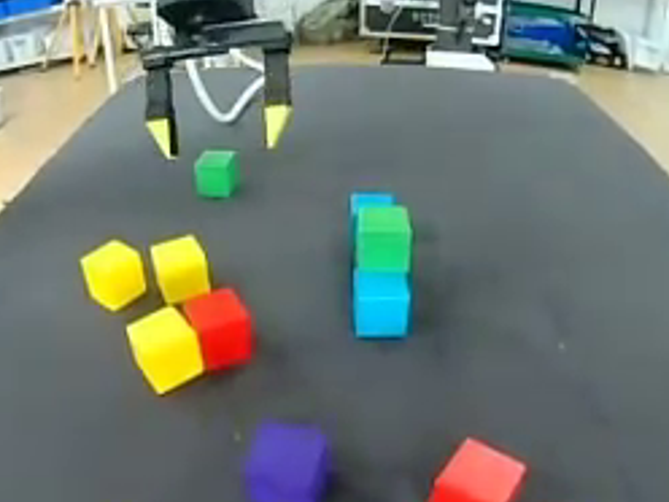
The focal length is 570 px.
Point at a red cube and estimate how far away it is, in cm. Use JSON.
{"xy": [476, 489], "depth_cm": 22.2}
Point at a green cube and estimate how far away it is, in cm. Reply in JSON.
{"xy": [381, 225], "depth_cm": 32.1}
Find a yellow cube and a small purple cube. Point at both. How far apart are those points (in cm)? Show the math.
Yellow cube: at (165, 346), depth: about 28.5 cm
Small purple cube: at (289, 454), depth: about 23.3 cm
Offset across the image: about 8.4 cm
Depth offset = 28.5 - 23.3 = 5.2 cm
Straight-line distance = sqrt(offset across the image^2 + depth offset^2) = sqrt(8.4^2 + 5.2^2) = 9.9 cm
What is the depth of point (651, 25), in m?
3.809
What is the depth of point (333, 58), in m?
3.446
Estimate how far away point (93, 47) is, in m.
3.731
